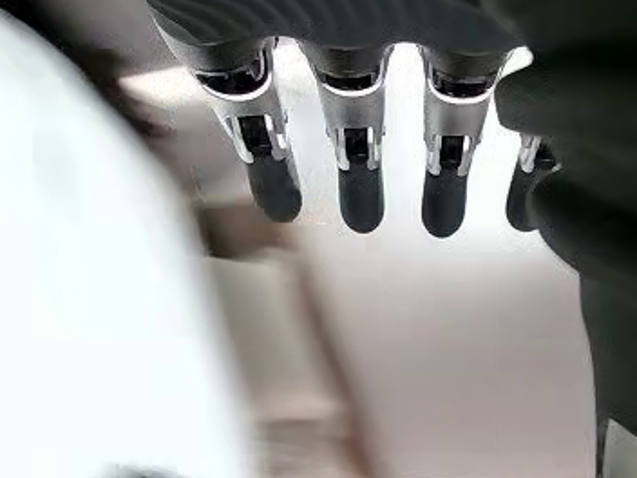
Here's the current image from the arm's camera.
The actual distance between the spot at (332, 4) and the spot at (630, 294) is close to 2.3 inches.
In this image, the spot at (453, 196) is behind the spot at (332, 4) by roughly 3.6 inches.
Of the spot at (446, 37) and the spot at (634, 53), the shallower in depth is the spot at (634, 53).
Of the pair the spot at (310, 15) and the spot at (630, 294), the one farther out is the spot at (310, 15).
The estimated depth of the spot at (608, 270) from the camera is 2.3 inches.
